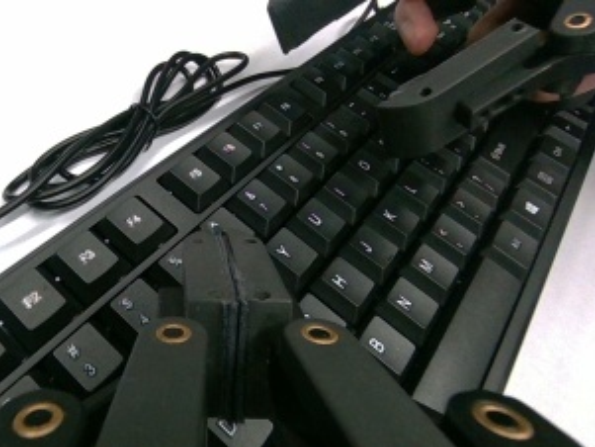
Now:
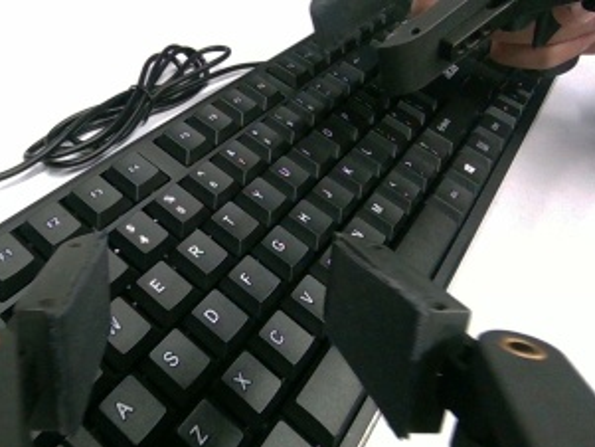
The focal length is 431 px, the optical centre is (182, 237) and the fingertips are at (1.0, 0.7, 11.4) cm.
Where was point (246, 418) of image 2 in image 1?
out of view
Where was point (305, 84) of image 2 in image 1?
[336, 102]
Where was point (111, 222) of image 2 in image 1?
[102, 295]
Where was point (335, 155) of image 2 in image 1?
[373, 194]
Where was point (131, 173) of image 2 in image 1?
[129, 227]
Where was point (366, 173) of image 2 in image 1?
[412, 218]
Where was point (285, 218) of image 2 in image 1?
[316, 282]
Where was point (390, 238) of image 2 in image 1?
[443, 305]
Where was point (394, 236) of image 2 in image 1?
[447, 302]
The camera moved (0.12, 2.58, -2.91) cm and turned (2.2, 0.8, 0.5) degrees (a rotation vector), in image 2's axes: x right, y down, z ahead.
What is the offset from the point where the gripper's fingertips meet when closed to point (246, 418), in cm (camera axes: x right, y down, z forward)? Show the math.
Same point in image 1: out of view, so can't triangulate
Estimated depth: about 11.9 cm
Right of the camera = (x - centre x) * depth / focal length = (246 - 182) * 11.9 / 431 = 1.8 cm
Down from the camera = (y - centre y) * depth / focal length = (418 - 237) * 11.9 / 431 = 5.0 cm
From the fingertips = (right, down, depth) - fingertips = (1.8, 5.0, 11.9) - (1.0, 0.7, 11.4) = (0.8, 4.3, 0.5) cm
Is that point where the fingertips would close? no
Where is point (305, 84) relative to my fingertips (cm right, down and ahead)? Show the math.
Same point in image 1: (336, 102)
Lens distortion: small
Corrected for the turn = (336, 102) rotated by (-2.2, -0.8, -0.5) degrees = (326, 119)
Shift in y = 119 - 84 = 35 px
Pixels from centre = 119 - 237 = -118 px
Depth = (focal length * move down - pixels from centre * move ahead) / shift = (431 * 2.58 - (-118) * (-2.91)) / 35 = (1111.98 - 343.38) / 35 = 768.6 / 35 = 22.0 cm
Right of the camera = (x - centre x) * depth / focal length = (305 - 182) * 22.0 / 431 = 6.3 cm
Down from the camera = (y - centre y) * depth / focal length = (84 - 237) * 22.0 / 431 = -7.8 cm
From the fingertips = (right, down, depth) - fingertips = (6.3, -7.8, 22.0) - (1.0, 0.7, 11.4) = (5.3, -8.5, 10.6) cm
Is that point where the fingertips would close? no
